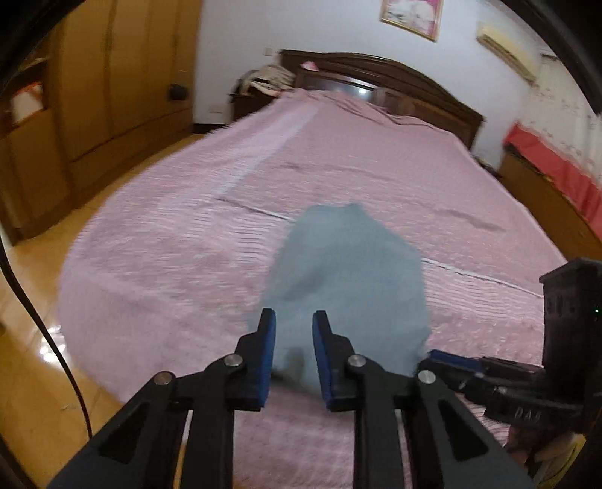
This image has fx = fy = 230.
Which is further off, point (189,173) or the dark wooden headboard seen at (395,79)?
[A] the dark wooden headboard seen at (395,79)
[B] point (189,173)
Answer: A
